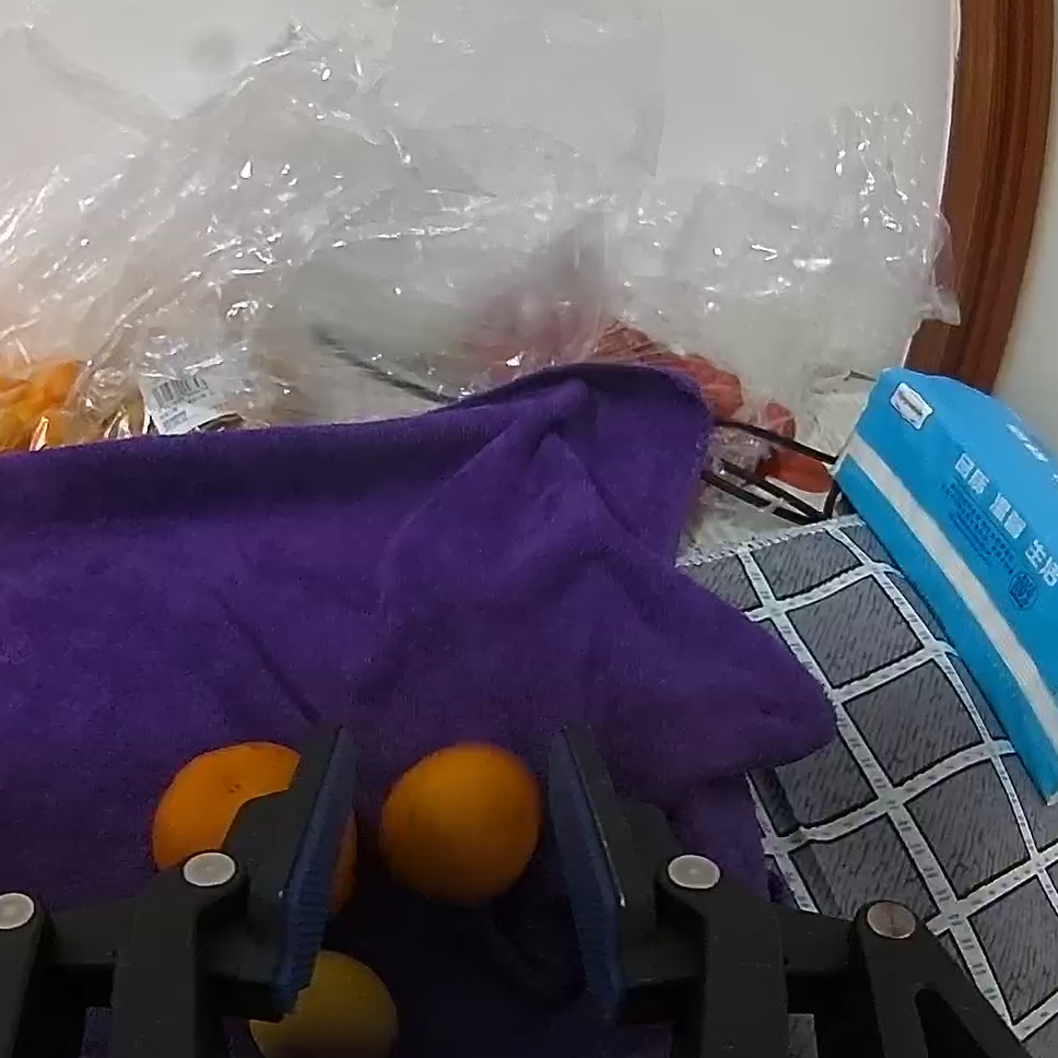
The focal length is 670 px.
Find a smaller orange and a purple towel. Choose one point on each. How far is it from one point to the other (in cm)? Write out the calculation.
Smaller orange: pixel (459, 827), depth ≈ 12.0 cm
Purple towel: pixel (15, 639), depth ≈ 19.3 cm
Offset in the image plane ≈ 15.1 cm
Depth offset = 19.3 - 12.0 = 7.3 cm
Distance = √(offset in the image plane² + depth offset²) = √(15.1² + 7.3²) = 16.8 cm
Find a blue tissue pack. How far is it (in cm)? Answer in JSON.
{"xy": [1018, 600], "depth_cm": 15.1}
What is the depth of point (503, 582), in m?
0.190
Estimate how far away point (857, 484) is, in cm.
22.6
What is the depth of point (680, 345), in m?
0.295
